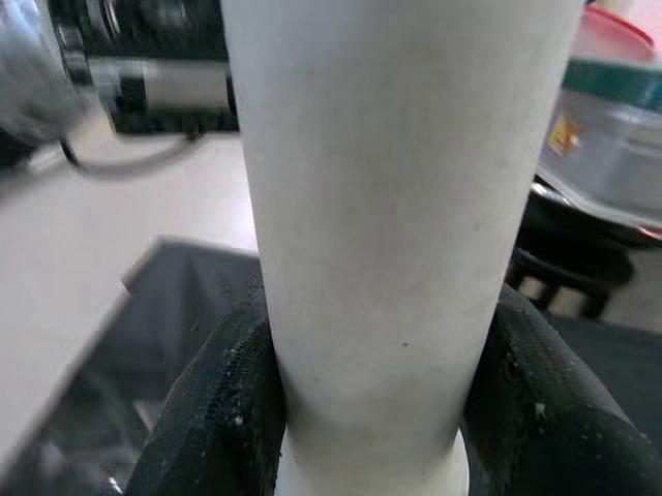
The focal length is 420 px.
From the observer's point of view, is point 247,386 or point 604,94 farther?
point 604,94

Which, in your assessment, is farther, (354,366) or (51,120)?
(51,120)

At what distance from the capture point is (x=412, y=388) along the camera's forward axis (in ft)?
0.206

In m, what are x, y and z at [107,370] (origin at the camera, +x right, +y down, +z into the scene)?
(-0.176, 0.101, 0.329)

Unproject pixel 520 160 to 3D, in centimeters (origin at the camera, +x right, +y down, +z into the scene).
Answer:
(2.4, -1.0, 5.2)

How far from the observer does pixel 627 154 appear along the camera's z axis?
1.921ft

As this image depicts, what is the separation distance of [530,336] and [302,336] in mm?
36

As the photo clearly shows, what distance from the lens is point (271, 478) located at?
0.220 ft

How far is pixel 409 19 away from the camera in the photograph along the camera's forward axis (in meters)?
0.044

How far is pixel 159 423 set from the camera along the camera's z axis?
0.197 feet

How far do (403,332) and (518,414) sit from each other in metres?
0.022

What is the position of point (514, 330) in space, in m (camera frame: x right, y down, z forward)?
(0.030, 0.014, 0.068)

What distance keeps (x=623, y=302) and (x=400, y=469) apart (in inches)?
39.79

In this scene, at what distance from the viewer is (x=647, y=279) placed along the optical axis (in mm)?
847

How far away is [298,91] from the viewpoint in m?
0.049

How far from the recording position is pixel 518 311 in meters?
0.072

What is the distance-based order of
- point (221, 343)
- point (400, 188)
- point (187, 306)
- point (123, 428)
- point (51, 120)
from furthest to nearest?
point (187, 306)
point (123, 428)
point (51, 120)
point (221, 343)
point (400, 188)

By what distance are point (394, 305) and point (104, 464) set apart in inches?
11.73

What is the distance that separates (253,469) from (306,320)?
0.077ft

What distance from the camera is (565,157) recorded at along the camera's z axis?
696mm

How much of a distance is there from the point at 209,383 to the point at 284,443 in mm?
27

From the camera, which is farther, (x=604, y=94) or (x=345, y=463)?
(x=604, y=94)

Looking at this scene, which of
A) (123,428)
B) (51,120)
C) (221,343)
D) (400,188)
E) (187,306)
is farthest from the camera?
(187,306)
